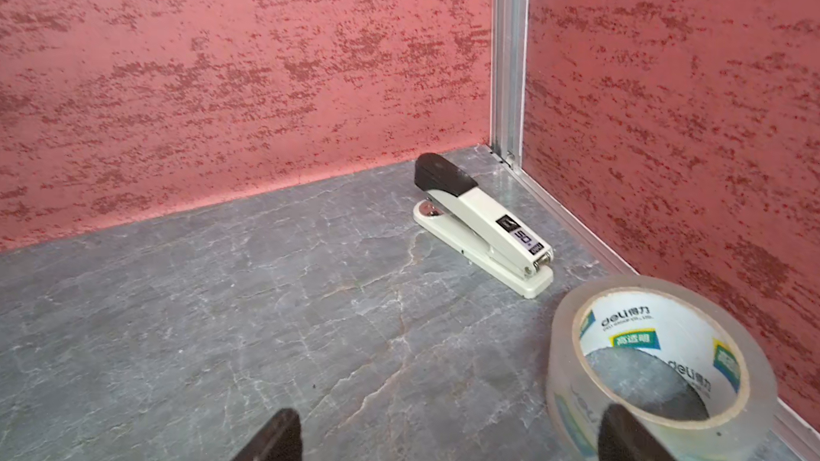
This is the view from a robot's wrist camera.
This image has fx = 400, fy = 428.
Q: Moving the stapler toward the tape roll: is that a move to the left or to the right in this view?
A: right
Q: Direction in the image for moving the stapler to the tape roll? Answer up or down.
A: down
